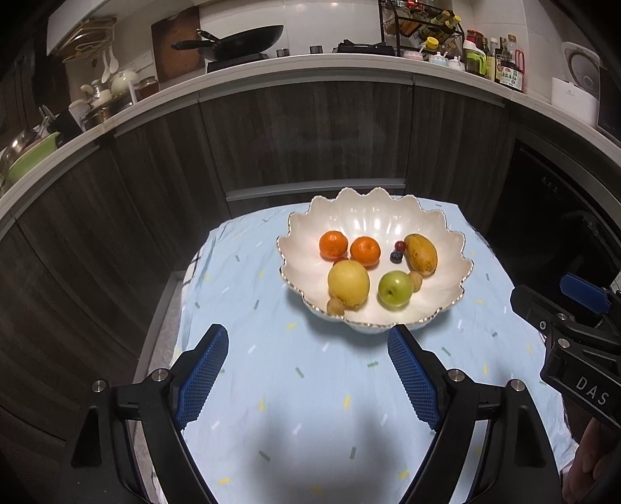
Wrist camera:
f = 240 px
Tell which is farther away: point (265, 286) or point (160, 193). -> point (160, 193)
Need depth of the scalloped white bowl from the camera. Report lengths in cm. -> 41.2 centimetres
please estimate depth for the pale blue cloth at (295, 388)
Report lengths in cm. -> 24.9 centimetres
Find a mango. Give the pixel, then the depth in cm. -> (421, 254), 32.4 centimetres
